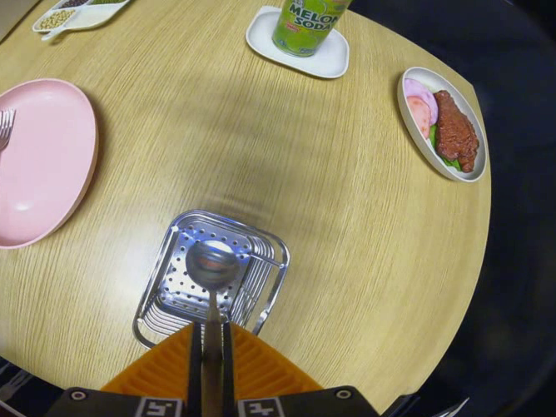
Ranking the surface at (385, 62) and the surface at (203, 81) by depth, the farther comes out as the surface at (385, 62).
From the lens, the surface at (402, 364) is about 0.279 meters away.
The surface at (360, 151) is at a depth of 0.300 meters.
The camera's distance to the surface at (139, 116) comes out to 0.238 meters.
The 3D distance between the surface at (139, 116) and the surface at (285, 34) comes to 0.200 meters.
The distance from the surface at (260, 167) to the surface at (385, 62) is 0.296 meters.
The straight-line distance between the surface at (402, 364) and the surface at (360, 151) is 0.316 meters.
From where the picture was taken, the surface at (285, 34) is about 0.256 meters away.
